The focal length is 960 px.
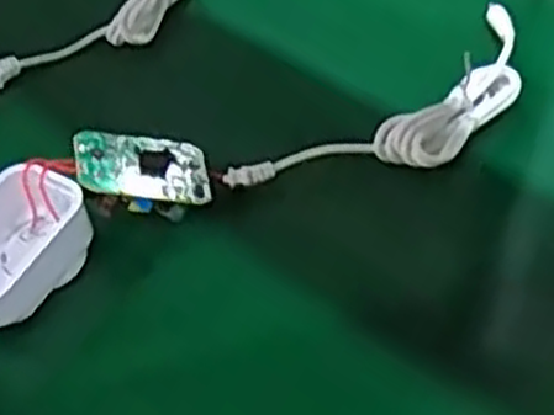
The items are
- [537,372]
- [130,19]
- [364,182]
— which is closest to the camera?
[537,372]

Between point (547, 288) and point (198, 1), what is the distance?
0.884 ft

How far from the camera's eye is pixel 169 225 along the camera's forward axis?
450mm

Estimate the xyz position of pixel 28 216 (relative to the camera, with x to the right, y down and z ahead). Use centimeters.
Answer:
(-11.3, 0.4, 43.0)

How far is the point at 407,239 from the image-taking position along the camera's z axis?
0.430m

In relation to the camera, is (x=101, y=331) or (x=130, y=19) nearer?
(x=101, y=331)

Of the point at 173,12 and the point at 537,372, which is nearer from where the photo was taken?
the point at 537,372

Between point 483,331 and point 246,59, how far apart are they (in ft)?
0.743

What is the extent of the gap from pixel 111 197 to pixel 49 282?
0.156 ft

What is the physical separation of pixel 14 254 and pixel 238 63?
0.620 feet

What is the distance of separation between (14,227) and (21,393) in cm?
7.9

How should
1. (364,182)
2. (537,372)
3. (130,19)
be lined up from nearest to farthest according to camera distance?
(537,372)
(364,182)
(130,19)

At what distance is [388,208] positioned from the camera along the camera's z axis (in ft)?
1.441

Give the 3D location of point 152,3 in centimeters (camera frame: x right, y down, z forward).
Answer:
(-7.0, -11.4, 54.0)

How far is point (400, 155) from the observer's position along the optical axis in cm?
45.3

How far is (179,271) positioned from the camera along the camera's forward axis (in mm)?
435

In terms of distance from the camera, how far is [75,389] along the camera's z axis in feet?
1.296

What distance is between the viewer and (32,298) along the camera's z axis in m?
0.396

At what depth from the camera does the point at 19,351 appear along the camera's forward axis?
0.398 m

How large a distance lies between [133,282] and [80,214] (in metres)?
0.045

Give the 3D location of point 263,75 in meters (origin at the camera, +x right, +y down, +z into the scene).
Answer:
(-0.008, -0.075, 0.556)

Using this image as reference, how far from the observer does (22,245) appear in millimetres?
433
